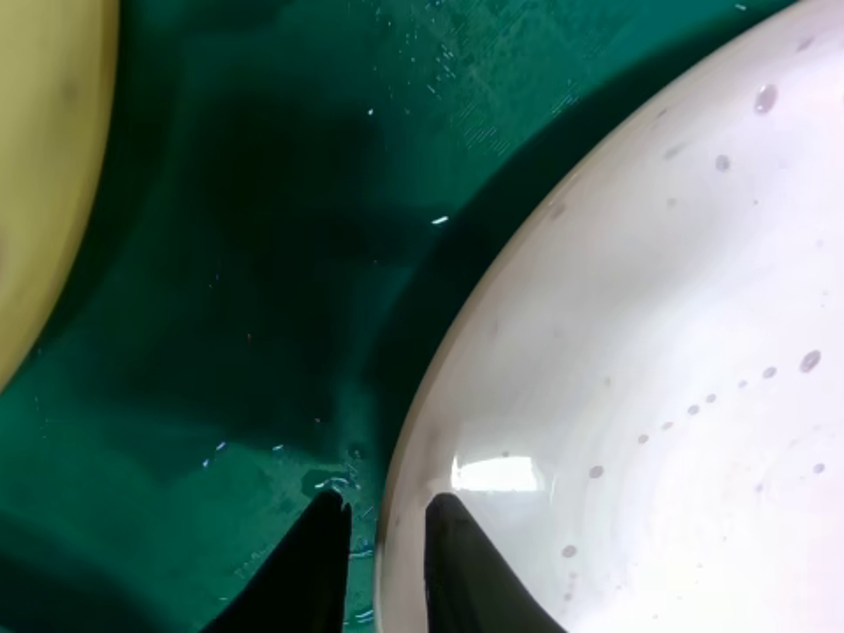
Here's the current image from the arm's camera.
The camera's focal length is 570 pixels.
- Quick one: gripper-relative move to the white plate seen at (702, 354), all three components?
- The fingertips need to go 5.5 centimeters right, 2.4 centimeters up and 1.4 centimeters forward.
